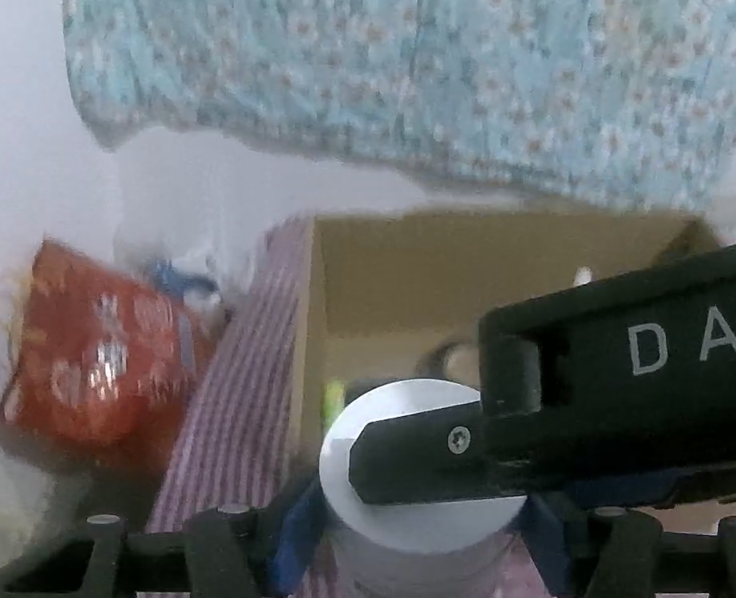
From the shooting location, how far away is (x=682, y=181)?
3.207 ft

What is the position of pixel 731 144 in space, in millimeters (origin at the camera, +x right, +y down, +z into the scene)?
(645, -293, 918)

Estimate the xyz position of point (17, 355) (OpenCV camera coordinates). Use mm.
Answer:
(-468, 66, 700)

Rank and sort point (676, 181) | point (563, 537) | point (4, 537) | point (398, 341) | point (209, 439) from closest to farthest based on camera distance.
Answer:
point (563, 537) → point (209, 439) → point (398, 341) → point (4, 537) → point (676, 181)

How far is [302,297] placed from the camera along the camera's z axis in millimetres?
333

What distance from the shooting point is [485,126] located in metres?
0.97

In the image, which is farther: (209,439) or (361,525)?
(209,439)

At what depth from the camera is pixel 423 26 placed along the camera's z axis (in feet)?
2.90

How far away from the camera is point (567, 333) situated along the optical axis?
6.4 cm

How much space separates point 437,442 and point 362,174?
1.01 meters

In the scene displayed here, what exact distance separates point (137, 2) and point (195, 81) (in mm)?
184

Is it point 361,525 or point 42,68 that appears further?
point 42,68

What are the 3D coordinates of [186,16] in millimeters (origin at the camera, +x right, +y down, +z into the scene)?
(-312, -476, 904)

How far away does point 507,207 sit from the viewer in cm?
41.4

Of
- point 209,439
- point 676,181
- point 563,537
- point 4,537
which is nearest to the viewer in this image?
point 563,537

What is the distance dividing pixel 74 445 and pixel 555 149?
876 mm

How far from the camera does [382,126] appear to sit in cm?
99.5

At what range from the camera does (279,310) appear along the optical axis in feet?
1.66

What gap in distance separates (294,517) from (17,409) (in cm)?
68.5

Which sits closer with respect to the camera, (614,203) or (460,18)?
(460,18)

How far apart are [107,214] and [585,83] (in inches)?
35.91

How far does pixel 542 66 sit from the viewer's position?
897mm

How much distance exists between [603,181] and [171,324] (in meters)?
0.77
